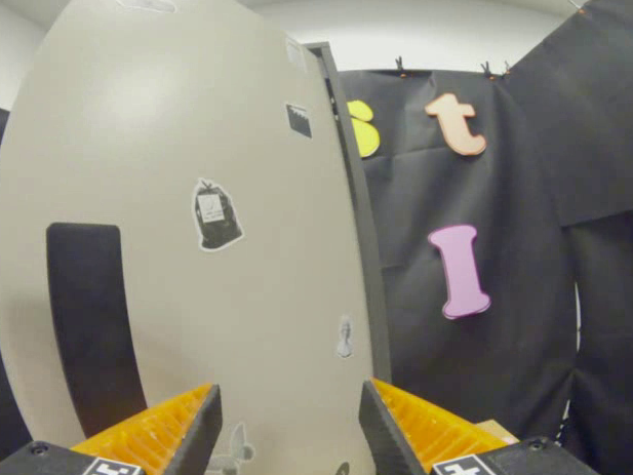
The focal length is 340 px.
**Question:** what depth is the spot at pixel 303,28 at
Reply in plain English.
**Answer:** Roughly 121.3 cm from the viewpoint.

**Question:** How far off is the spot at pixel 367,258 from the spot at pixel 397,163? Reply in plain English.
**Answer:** Around 73.0 cm.

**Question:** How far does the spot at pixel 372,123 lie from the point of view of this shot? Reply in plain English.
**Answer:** Roughly 105.7 cm.

